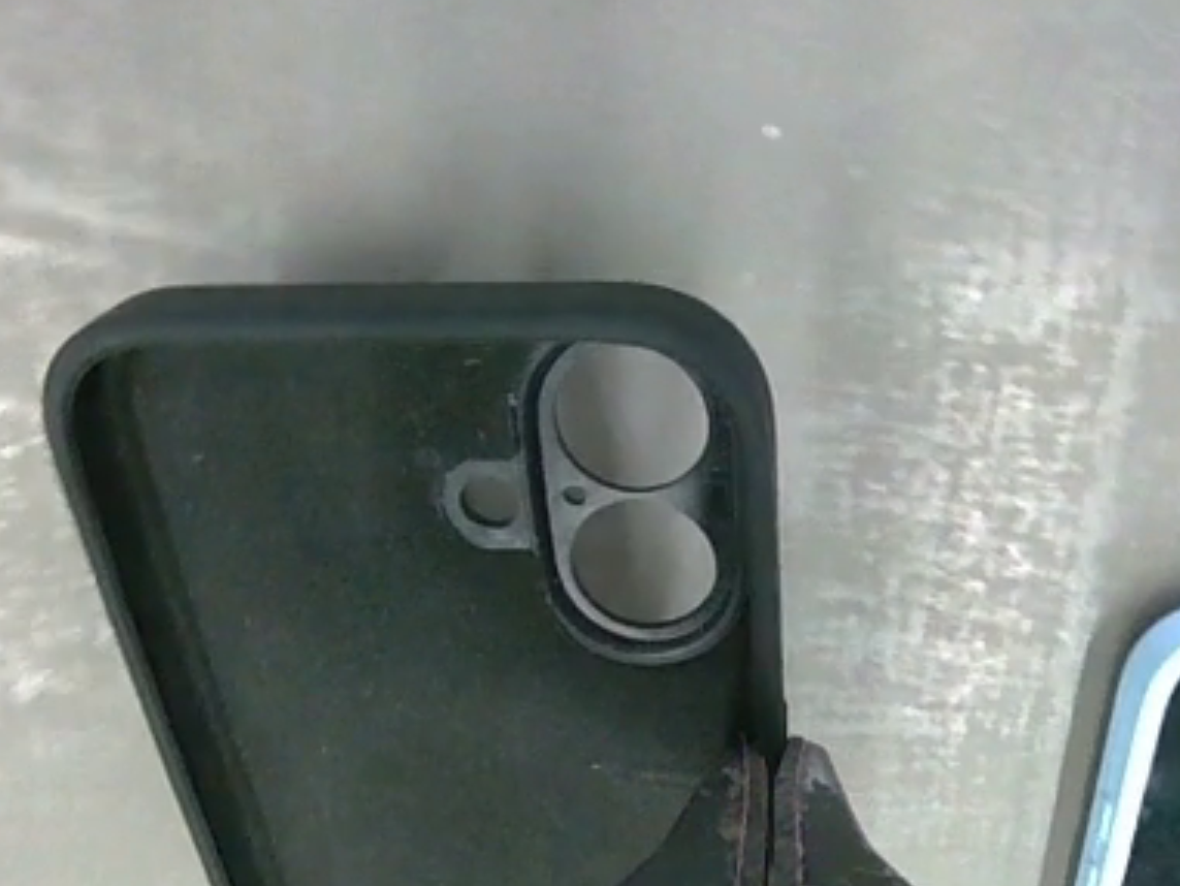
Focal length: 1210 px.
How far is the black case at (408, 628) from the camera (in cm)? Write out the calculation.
True size ≈ 8.6 cm
Edges: (120, 639), (777, 616)
Apparent size = √((777 − 120)² + (639 − 616)²) = 657 px
Depth = focal length × true size ÷ apparent size = 1210 × 8.6 ÷ 657 = 15.8 cm
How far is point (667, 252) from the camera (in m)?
0.163
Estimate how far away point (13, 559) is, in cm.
16.3
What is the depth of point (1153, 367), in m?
0.178
